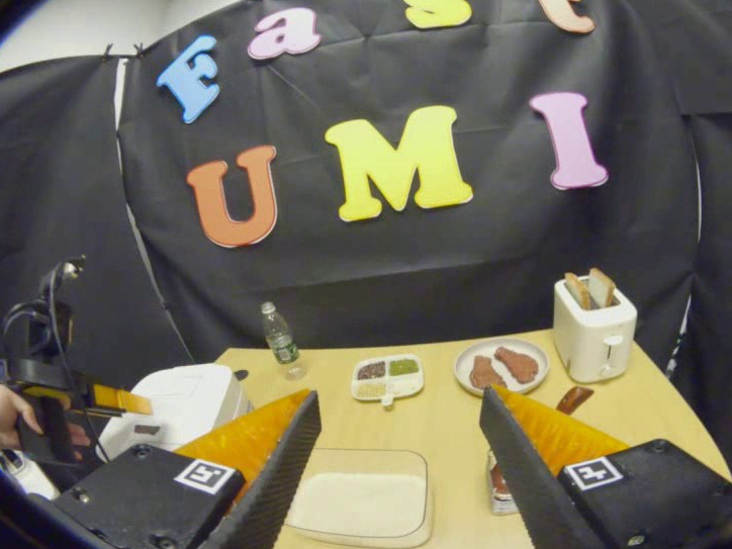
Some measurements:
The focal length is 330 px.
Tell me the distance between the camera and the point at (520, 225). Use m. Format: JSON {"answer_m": 0.780}
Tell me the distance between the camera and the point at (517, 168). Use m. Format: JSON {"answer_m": 0.745}
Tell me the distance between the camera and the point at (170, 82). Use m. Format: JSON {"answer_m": 0.779}
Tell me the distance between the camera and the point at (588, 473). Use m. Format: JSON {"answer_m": 0.055}
